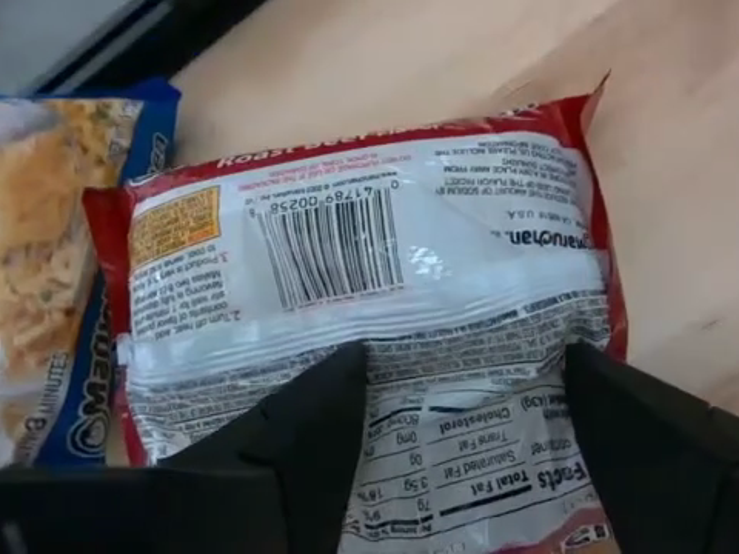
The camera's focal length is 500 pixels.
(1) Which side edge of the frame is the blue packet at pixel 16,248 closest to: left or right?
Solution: left
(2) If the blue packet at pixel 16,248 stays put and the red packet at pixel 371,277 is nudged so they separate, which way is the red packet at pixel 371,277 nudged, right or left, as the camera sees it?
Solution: right
